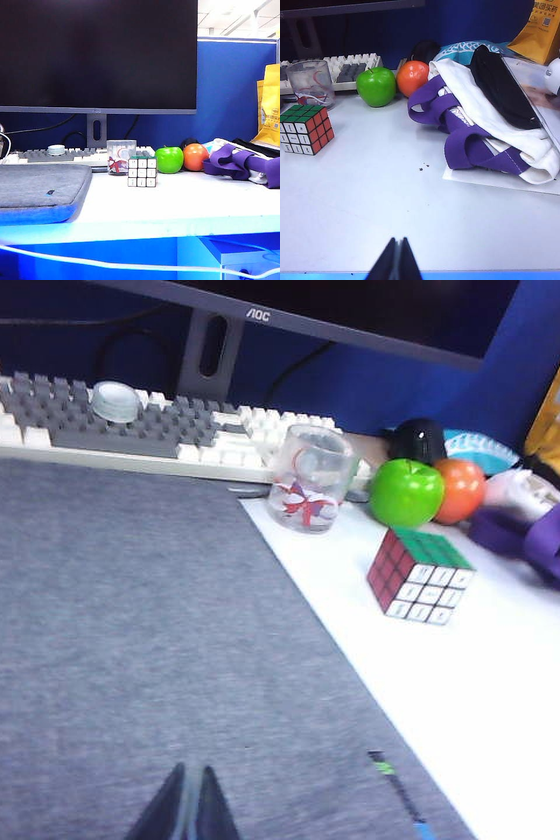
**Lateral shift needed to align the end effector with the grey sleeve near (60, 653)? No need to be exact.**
left by 4 inches

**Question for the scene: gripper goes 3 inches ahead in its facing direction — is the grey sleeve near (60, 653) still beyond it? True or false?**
true

